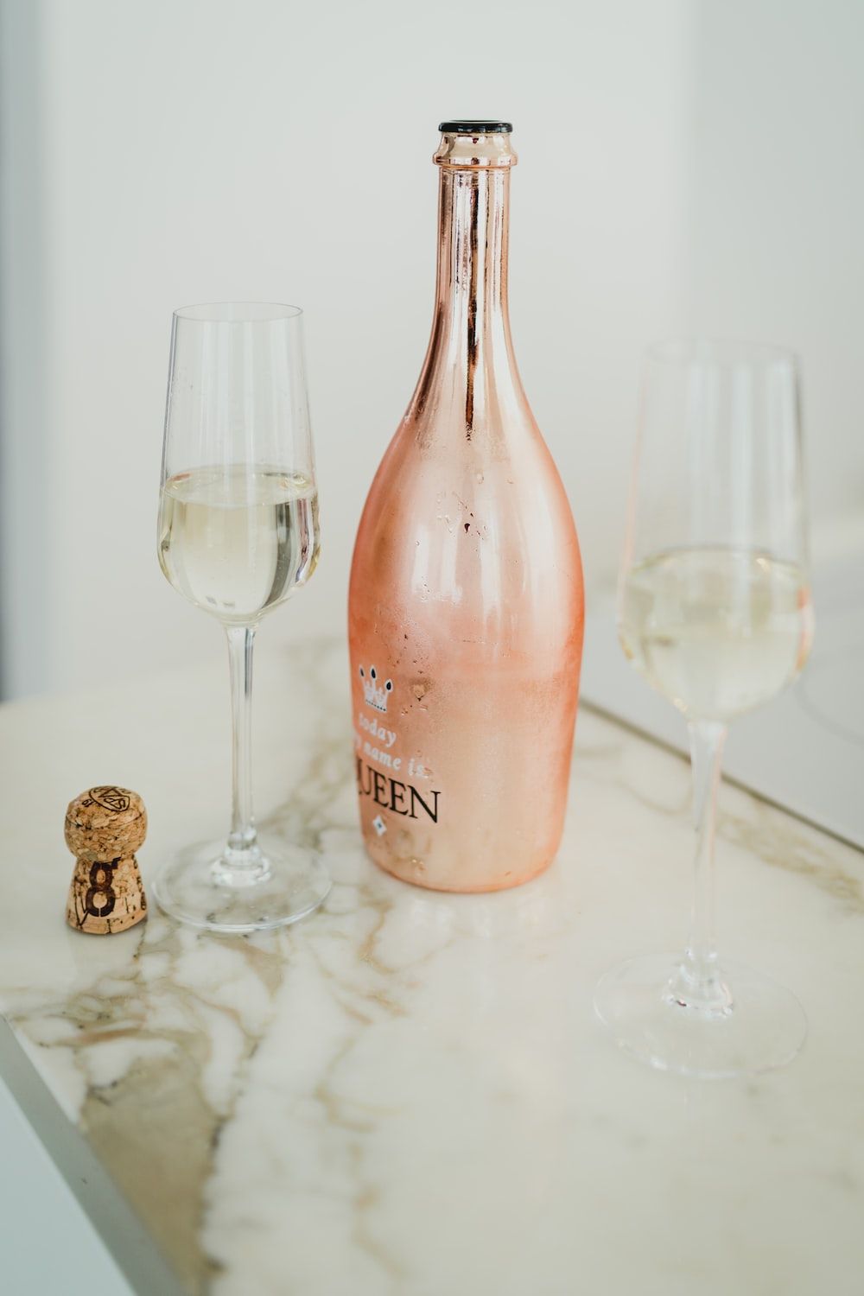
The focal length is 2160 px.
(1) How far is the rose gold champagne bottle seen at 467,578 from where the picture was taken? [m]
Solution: 0.783 m
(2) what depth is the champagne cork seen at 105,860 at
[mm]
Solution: 794 mm
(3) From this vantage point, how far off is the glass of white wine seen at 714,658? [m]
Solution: 0.687 m
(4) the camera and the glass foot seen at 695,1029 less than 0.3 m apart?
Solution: No
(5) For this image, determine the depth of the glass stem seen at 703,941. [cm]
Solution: 75.3 cm
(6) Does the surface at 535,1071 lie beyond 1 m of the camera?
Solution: No
